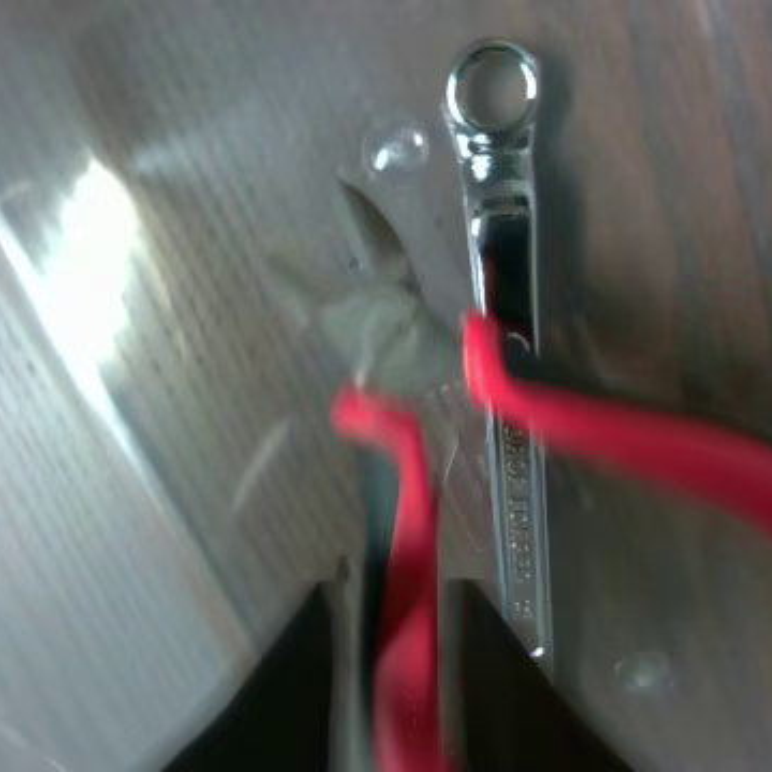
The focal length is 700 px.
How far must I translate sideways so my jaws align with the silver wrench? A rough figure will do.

Right by 2 cm

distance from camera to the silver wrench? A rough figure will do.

Approx. 13 cm

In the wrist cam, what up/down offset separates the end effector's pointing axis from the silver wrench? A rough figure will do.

Up by 6 cm

